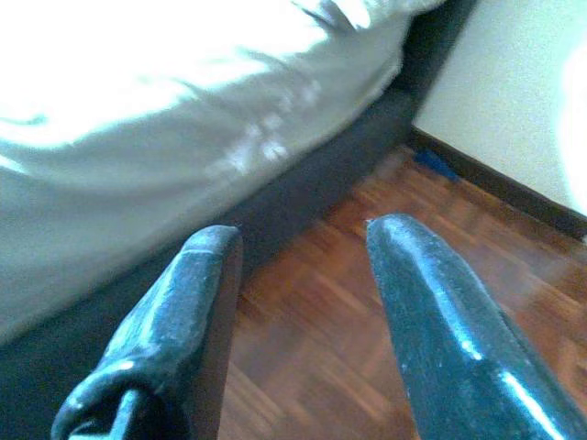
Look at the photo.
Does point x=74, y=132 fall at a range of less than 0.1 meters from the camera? No
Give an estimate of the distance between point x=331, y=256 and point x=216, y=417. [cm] 80
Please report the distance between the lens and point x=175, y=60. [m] 0.36
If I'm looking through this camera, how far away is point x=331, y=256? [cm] 86
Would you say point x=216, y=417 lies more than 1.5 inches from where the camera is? Yes
